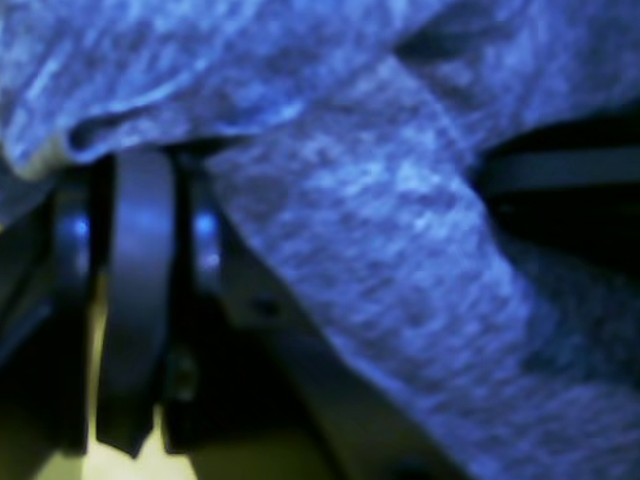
Input: Distance of point (421,181) from the lens? Reply in plain English.
Output: About 6.2 in from the camera.
Input: How much distance lies between point (421,181) and point (13,333), point to point? Reply in plain English.
Output: Close to 3.9 in.
Input: How far are point (257,283) and point (379,431) from each other? Reply in plain English.
Output: Estimated: 1.1 in.
Input: is point (439,18) closer than 10 in to the camera
Yes or no?
Output: Yes
Input: So how far is point (439,18) from point (31,313)? Reply in plain English.
Output: roughly 4.2 in
Input: Looking at this photo, is point (157,1) farther from the camera than point (31,313)? Yes or no?
Output: Yes
Input: How far does the camera sit from point (13,333)? Reply in plain English.
Output: 3.1 in or so.
Input: Where along the depth axis is point (257,283), counting from the camera? Reply in plain English.
Output: Somewhere near 3.6 in.
